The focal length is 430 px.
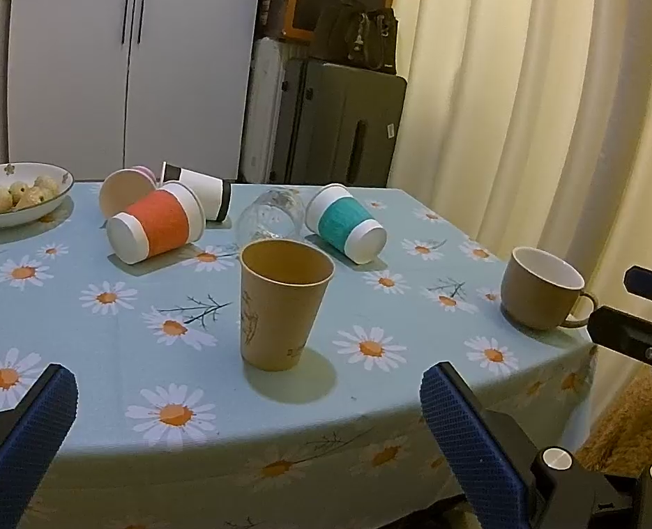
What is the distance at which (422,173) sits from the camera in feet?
4.92

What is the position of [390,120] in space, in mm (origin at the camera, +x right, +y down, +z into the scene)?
(242, -511, 1477)

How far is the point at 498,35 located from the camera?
110.9cm

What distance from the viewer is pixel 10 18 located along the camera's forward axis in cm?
115.2

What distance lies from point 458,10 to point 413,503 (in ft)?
4.65

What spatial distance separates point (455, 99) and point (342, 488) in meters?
1.27

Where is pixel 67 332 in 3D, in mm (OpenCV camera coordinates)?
(-212, 59, 310)

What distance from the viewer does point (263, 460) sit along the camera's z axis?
286 mm

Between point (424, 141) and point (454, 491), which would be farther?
point (424, 141)

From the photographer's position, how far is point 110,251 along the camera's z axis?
0.44m

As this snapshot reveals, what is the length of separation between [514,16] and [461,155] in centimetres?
48.8

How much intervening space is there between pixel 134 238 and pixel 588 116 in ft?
3.31

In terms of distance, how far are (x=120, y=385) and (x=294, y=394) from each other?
0.13 metres

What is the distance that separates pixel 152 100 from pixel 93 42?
35.2 centimetres

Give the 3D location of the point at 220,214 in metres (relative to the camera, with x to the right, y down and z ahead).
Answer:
(-0.136, -0.065, 0.542)

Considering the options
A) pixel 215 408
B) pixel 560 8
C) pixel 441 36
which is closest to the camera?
pixel 215 408

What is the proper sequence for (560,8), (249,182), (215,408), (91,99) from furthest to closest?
1. (249,182)
2. (91,99)
3. (560,8)
4. (215,408)

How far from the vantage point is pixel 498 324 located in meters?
0.47

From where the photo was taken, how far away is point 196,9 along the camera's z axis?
4.756 ft

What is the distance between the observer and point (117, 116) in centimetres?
152.0

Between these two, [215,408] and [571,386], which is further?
[571,386]

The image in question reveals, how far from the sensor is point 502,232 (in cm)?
120.3

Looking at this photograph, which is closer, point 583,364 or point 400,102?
point 583,364
